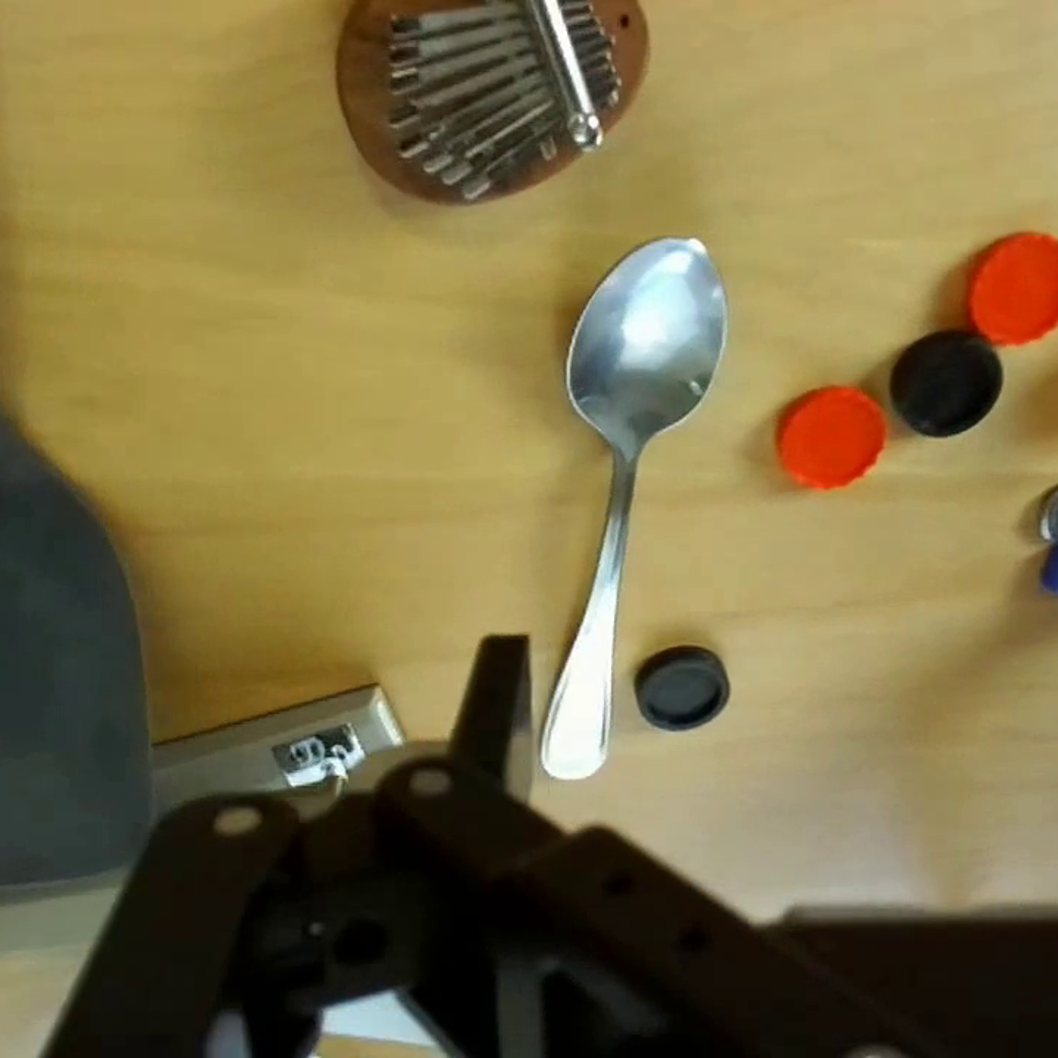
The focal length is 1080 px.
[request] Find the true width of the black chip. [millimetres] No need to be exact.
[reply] approx. 32 millimeters
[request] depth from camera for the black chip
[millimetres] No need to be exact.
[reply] approx. 357 millimeters
